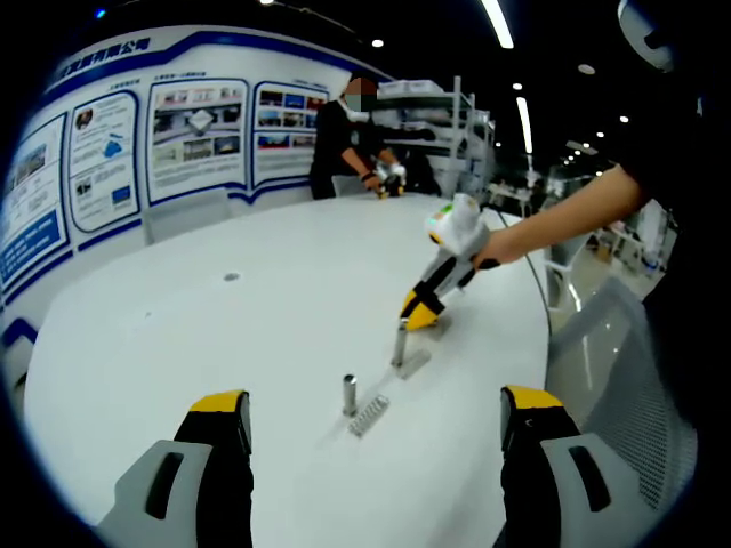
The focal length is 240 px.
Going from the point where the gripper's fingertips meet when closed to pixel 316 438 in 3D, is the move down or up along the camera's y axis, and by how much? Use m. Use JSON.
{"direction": "down", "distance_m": 0.098}

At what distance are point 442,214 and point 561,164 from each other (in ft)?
17.154

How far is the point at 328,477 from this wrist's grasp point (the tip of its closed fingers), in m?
0.134

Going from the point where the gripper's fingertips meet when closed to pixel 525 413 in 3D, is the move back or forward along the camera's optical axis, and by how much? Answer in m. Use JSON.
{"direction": "back", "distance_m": 0.044}

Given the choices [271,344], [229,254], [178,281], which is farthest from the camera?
[229,254]

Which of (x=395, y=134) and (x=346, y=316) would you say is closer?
(x=346, y=316)

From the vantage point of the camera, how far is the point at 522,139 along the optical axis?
3.522 metres

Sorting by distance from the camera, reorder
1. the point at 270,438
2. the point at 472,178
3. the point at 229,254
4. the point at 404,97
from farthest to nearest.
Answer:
the point at 472,178 > the point at 404,97 > the point at 229,254 > the point at 270,438

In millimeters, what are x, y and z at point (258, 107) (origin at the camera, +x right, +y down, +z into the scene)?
(-1053, -1605, 1654)

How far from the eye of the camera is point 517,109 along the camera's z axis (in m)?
3.236

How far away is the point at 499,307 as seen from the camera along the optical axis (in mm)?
419

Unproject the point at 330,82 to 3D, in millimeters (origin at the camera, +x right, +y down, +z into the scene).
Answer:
(-477, -2300, 2102)

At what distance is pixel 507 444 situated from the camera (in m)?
0.068

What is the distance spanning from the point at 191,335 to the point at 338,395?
0.256m

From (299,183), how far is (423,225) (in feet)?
6.486

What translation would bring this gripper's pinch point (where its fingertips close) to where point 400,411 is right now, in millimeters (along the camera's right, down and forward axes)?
(28, 84, 117)

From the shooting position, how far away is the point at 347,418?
8.78 inches

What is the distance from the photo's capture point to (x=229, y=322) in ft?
1.113

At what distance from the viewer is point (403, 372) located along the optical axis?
0.277 meters

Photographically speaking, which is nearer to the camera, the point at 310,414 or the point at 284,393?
the point at 310,414

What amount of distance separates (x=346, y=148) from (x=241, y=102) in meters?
1.303

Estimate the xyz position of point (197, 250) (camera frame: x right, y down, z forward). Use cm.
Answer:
(-54.0, -9.0, 60.4)

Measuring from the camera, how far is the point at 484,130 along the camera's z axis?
8.578 ft

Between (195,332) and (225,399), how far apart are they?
1.012ft

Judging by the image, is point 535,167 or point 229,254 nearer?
point 229,254

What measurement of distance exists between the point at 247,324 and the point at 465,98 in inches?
104.74

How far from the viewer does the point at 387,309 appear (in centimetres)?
40.2
